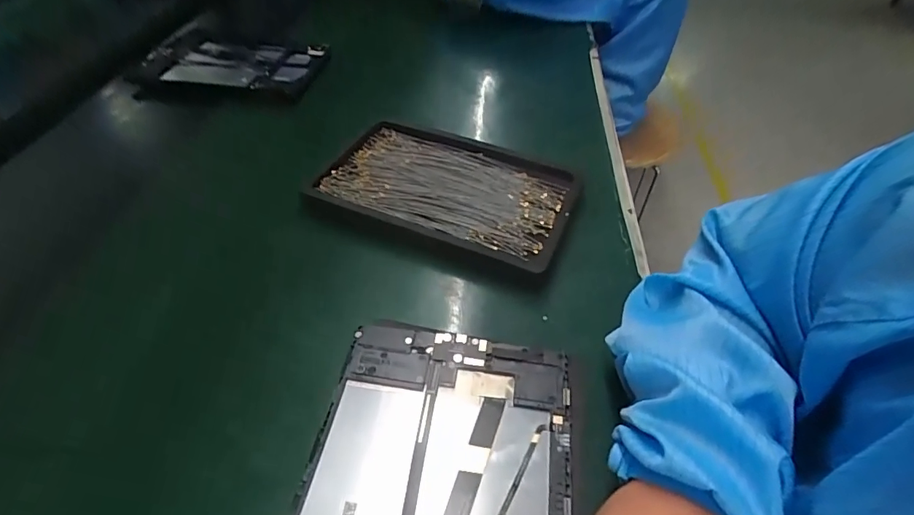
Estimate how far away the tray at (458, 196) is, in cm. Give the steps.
Edge pixels: (343, 153), (565, 230)
Actual span ≈ 23.4 cm
Apparent span = √((565 - 343)² + (230 - 153)²) = 235 px
Focal length ≈ 470 px
Depth = focal length · actual span / apparent span = 470 · 23.4 / 235 = 46.8 cm
